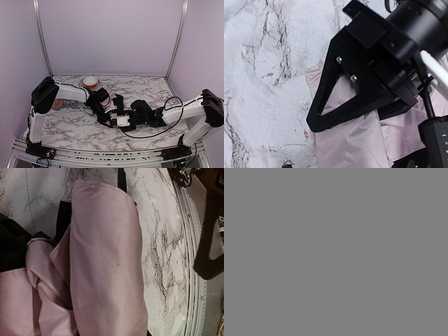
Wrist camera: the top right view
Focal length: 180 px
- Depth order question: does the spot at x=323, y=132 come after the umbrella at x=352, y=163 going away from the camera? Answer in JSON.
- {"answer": true}
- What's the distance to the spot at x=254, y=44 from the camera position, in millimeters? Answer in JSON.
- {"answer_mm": 171}
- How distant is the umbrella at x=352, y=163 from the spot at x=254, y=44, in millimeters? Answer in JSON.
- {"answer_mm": 148}
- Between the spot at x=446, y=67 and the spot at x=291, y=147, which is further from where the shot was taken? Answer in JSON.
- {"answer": "spot at x=446, y=67"}
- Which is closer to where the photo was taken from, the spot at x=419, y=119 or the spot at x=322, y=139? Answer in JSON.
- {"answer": "spot at x=322, y=139"}
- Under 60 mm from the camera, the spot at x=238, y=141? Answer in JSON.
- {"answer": false}
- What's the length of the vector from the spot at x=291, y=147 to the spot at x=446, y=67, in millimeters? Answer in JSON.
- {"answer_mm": 362}
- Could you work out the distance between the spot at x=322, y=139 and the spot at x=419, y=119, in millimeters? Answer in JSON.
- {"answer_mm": 101}
